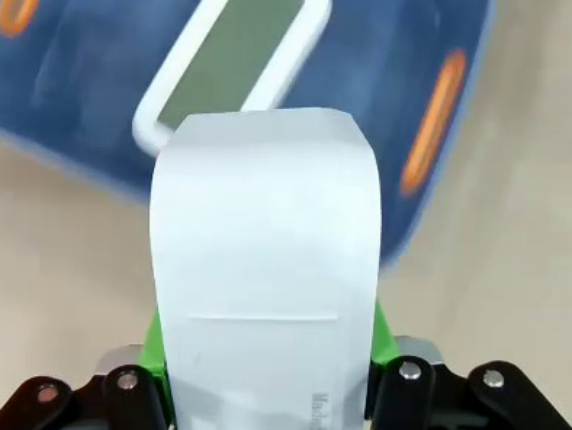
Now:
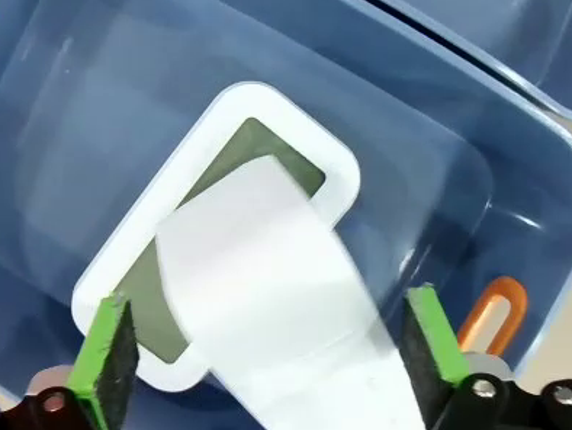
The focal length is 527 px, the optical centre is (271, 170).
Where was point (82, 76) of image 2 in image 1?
out of view
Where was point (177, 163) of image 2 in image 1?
[205, 5]
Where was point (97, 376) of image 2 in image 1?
on the gripper
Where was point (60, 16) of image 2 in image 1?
out of view
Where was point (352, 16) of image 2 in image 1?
out of view
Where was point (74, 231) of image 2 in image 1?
[131, 97]
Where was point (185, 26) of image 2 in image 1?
out of view
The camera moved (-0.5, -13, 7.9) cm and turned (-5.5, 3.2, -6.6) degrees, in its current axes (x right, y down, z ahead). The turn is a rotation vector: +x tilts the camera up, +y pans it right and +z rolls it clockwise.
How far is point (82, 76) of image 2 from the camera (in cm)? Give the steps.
Same point in image 1: out of view, so can't triangulate
Depth by eye ≈ 25.7 cm
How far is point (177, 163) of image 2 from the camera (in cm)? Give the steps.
Same point in image 1: (205, 5)
Lens distortion: too large to triangulate
Depth by eye ≈ 21.2 cm
